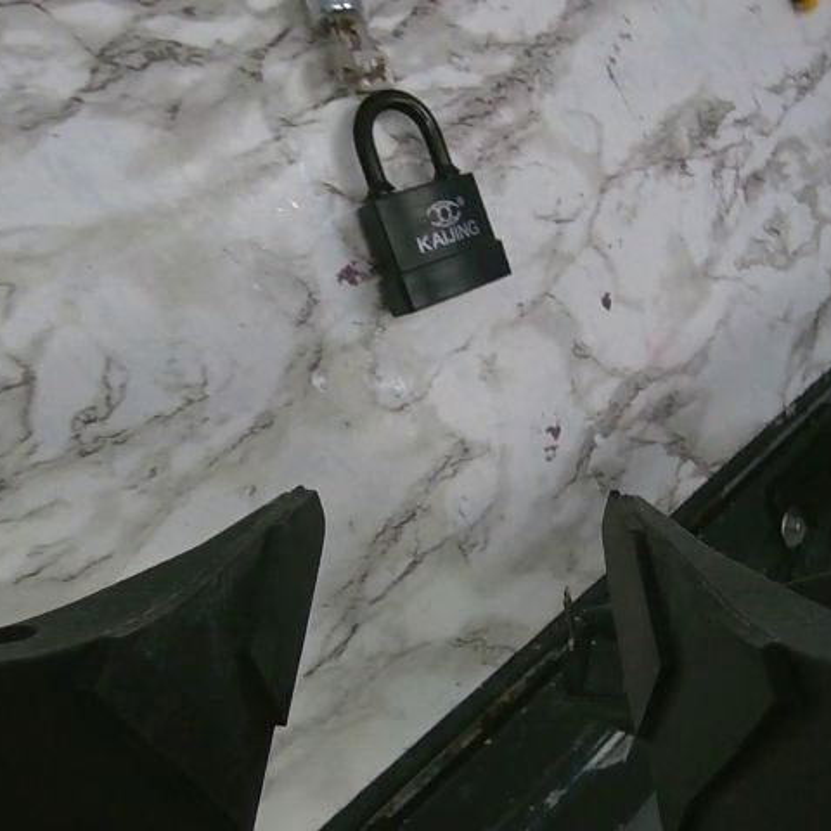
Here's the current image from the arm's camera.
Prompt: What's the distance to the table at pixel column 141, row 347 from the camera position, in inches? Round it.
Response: 10 inches

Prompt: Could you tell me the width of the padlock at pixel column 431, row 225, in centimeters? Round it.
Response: 5 centimeters

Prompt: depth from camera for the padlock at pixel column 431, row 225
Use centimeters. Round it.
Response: 28 centimeters

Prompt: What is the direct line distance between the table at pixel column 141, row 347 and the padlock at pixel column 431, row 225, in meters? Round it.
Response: 0.12 meters

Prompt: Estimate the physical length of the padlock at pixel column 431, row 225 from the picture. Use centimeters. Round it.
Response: 9 centimeters

